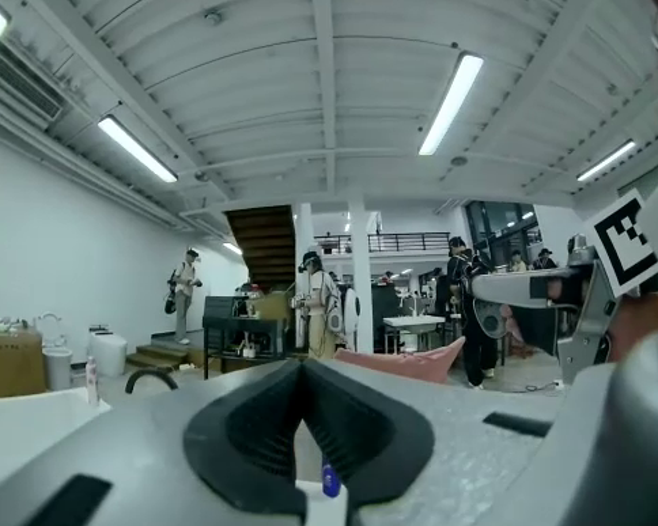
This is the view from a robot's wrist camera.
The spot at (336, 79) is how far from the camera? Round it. Approx. 143 centimetres
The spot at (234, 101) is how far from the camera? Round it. Approx. 150 centimetres
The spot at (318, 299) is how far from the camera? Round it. Approx. 188 centimetres
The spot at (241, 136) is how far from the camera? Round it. Approx. 197 centimetres
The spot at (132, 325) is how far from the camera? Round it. Approx. 240 centimetres
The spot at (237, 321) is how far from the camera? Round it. Approx. 227 centimetres
